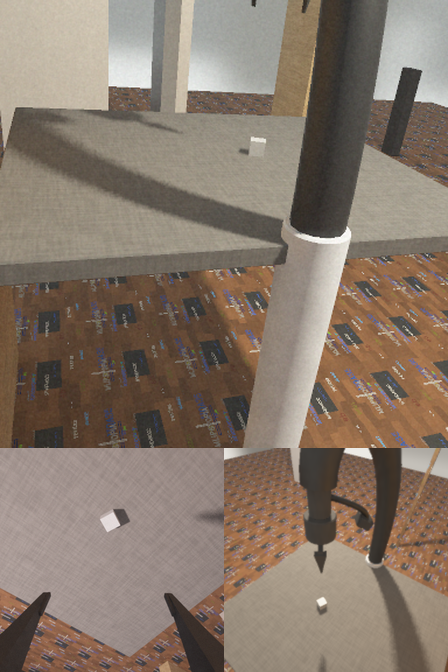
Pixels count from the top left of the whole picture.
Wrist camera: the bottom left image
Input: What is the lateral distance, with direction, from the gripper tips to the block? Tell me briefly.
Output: It comes to 0.3 cm to the right.
